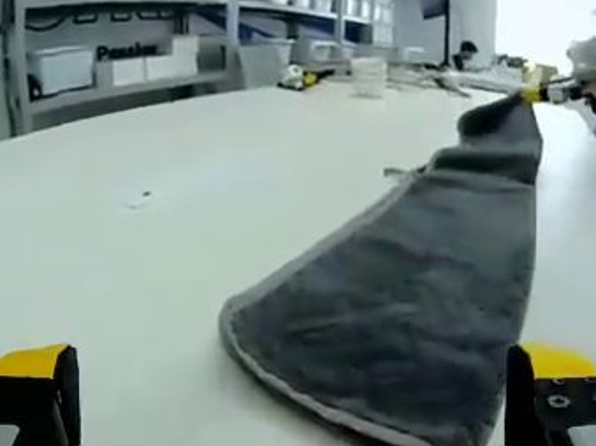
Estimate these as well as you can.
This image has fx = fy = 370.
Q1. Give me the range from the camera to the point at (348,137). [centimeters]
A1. 66.9

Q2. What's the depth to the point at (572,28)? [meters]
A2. 3.893

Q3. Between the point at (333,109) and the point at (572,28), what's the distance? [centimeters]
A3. 562.9

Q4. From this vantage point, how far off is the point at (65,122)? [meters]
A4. 2.110

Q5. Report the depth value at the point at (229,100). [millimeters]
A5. 1060

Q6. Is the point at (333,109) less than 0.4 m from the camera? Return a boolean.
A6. False

